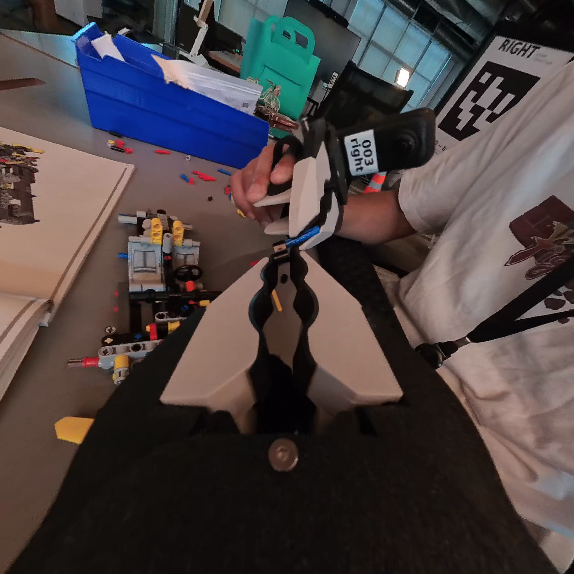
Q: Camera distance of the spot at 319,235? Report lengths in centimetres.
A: 16.6 cm
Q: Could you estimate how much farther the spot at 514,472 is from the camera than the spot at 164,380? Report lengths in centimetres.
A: 17.8 cm
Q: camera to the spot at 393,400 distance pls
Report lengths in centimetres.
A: 6.4 cm
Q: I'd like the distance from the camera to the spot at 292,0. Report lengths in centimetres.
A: 468.2 cm
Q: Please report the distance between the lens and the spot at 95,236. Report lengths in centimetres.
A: 23.4 cm
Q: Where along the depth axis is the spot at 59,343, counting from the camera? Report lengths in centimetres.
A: 16.5 cm
